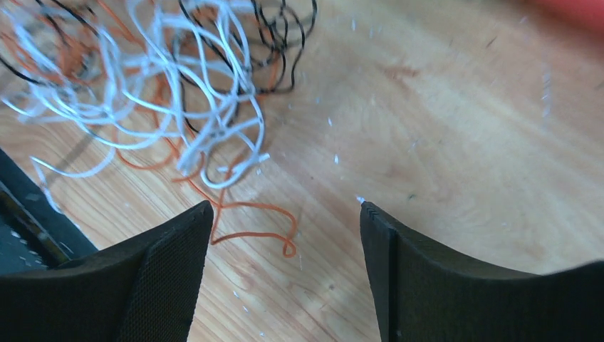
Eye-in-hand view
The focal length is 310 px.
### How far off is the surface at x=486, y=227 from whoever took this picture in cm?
15.2

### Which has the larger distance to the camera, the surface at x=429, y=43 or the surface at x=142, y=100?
surface at x=142, y=100

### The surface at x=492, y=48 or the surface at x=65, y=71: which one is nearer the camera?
surface at x=492, y=48

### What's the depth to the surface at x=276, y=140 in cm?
17.7

